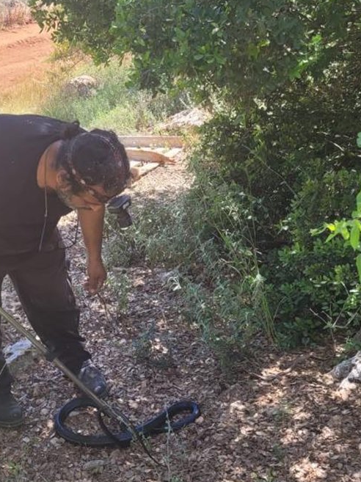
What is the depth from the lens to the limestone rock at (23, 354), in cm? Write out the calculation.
Edge pixels: (7, 364), (35, 349)
Actual size across the view ≈ 20.2 cm
Apparent size = √((35 - 7)² + (364 - 349)²) = 32 px
Focal length ≈ 610 px
Distance from the camera = focal length × actual size / apparent size = 610 × 20.2 / 32 = 385.1 cm
